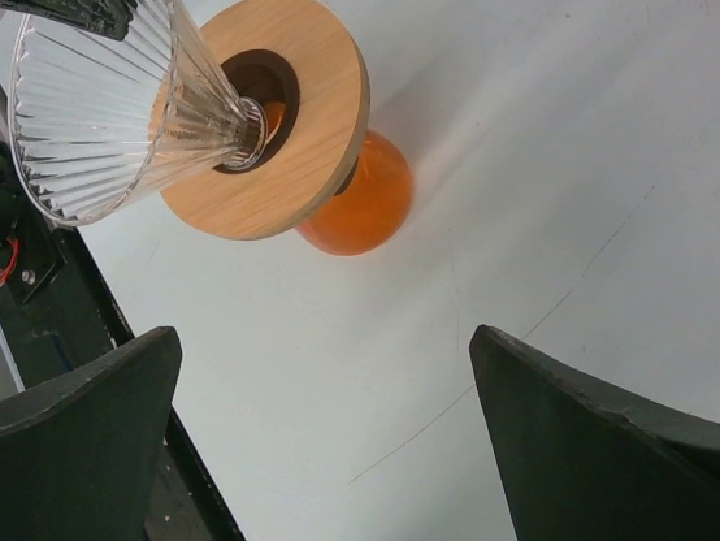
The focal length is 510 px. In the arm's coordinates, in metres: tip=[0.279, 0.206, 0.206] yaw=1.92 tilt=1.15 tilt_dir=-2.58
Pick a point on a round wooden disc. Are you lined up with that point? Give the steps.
Round wooden disc: pixel (263, 202)
Spot straight below the gripper: (459, 365)
Error right in the picture ≈ -0.055 m
Error up in the picture ≈ 0.068 m
Picture right, in the arm's axes = (cos(yaw), sin(yaw)) = (cos(1.92), sin(1.92)) = (-0.342, 0.940)
Picture up, in the arm's axes = (-sin(yaw), cos(yaw)) = (-0.940, -0.342)
Move = error right × picture right + error up × picture up = -0.055 × (-0.342, 0.940) + 0.068 × (-0.940, -0.342) = (-0.045, -0.075) m
New position = tip + move = (0.279, 0.206) + (-0.045, -0.075) = (0.234, 0.131) m
Length of the move = √((-0.045)² + (-0.075)²) = 0.087 m
Lined up (within 0.02 m)? 0.087 ≥ 0.02, so no
